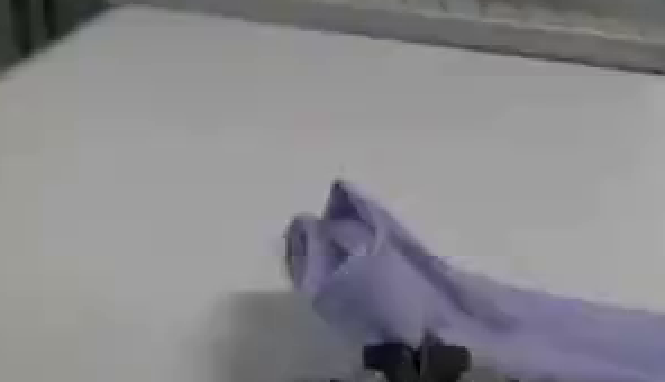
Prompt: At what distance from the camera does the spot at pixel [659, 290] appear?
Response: 320 millimetres

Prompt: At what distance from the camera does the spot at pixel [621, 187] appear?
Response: 411 millimetres

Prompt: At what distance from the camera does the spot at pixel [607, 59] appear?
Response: 997 millimetres

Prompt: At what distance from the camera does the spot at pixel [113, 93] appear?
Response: 461 millimetres

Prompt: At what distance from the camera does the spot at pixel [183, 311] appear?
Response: 277 millimetres

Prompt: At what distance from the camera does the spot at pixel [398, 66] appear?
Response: 572 millimetres

